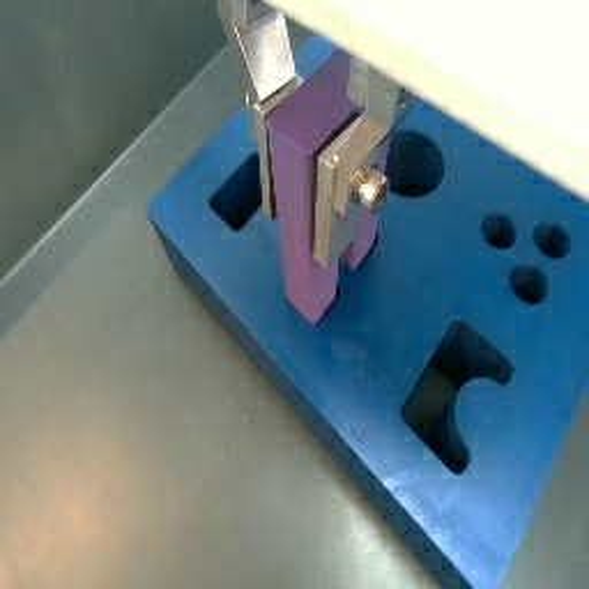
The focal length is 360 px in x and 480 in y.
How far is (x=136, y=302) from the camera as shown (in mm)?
261

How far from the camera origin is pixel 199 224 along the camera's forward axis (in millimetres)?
217

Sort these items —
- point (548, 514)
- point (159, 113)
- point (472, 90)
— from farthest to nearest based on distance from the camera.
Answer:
point (159, 113), point (548, 514), point (472, 90)

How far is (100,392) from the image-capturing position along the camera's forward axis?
238 millimetres

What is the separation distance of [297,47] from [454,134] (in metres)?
0.193

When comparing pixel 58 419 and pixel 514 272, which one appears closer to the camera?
pixel 514 272

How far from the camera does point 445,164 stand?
219 mm

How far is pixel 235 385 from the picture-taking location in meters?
0.231

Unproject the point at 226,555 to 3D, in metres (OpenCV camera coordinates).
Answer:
(-0.034, 0.108, 0.196)

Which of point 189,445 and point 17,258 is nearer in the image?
point 189,445

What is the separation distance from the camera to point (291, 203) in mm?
138

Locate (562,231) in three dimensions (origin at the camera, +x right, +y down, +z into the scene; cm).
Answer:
(15.2, -2.6, 19.6)

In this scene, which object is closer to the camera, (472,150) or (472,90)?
(472,90)

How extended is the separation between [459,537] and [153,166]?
29.5cm

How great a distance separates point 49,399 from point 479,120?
27.2cm

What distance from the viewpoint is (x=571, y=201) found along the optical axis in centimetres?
20.1

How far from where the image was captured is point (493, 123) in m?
0.065

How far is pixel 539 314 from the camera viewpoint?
7.05 inches

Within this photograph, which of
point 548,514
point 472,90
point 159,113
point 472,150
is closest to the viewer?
point 472,90

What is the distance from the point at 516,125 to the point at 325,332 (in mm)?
130

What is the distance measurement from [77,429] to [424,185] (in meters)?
0.262

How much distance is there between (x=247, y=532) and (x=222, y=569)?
0.019 meters

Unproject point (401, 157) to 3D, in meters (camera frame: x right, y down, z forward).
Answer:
(0.078, -0.070, 0.245)
